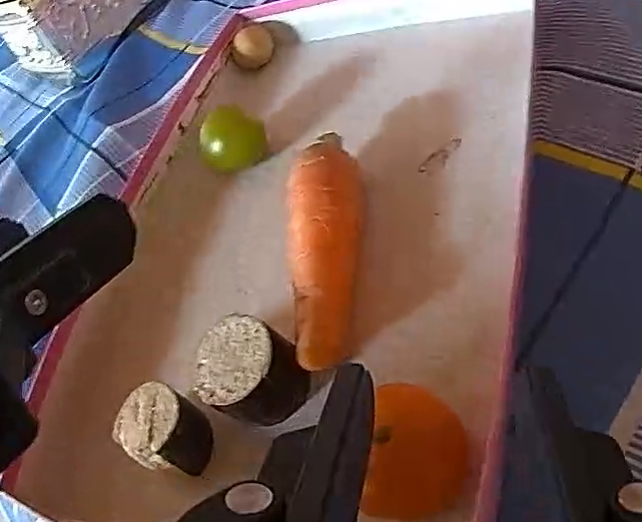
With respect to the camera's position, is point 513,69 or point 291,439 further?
point 513,69

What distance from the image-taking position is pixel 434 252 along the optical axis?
22.8cm

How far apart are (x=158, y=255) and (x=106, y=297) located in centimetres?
3.3

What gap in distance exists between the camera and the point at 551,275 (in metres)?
0.20

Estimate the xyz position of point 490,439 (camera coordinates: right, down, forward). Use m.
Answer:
(0.042, 0.047, 0.151)

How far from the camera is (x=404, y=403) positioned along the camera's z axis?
16.7cm

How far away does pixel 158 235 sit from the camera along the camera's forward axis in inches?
11.54

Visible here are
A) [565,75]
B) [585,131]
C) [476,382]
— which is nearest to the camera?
[476,382]

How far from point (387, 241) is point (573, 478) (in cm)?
16.4

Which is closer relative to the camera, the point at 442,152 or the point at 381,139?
the point at 442,152

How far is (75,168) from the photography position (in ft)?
1.25

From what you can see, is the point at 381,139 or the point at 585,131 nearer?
the point at 585,131

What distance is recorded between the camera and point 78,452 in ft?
0.79

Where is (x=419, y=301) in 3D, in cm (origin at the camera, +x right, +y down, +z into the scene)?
(3.5, 1.5, 22.0)

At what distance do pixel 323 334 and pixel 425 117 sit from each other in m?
0.12

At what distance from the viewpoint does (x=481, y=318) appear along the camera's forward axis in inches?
8.08

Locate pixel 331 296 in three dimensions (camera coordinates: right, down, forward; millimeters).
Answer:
(3, 12, 213)

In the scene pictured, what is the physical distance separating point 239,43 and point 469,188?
17.7 cm

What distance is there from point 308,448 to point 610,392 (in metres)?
0.12

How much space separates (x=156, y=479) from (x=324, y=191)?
0.13 m

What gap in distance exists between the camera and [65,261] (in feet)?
0.41

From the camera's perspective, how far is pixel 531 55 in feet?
0.74

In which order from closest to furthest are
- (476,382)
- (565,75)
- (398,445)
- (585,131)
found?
(398,445) < (476,382) < (585,131) < (565,75)
